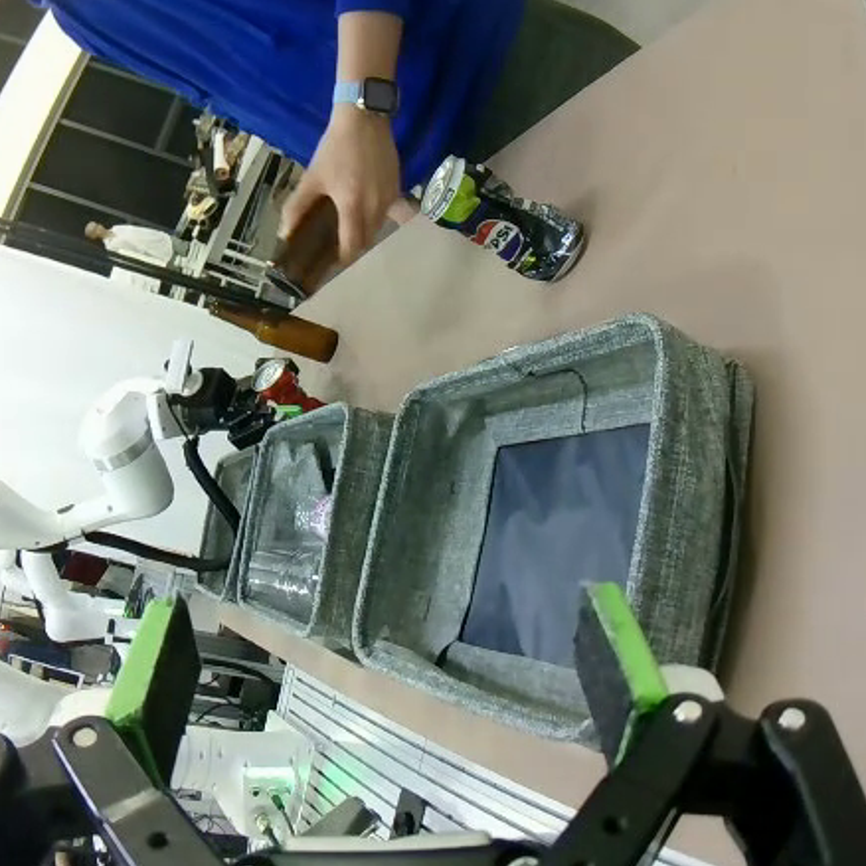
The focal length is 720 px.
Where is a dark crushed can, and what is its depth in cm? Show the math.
Pixel: (505, 224)
Edges: (432, 177), (574, 263)
Span in pixels = sqrt((574 - 432)**2 + (263 - 177)**2) = 166 px
Real span ~ 13.4 cm
Distance from the camera = focal length * real span / span in pixels = 720 * 13.4 / 166 = 58.1 cm
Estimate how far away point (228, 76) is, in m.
0.765
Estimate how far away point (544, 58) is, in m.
0.771
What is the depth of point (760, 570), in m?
0.330
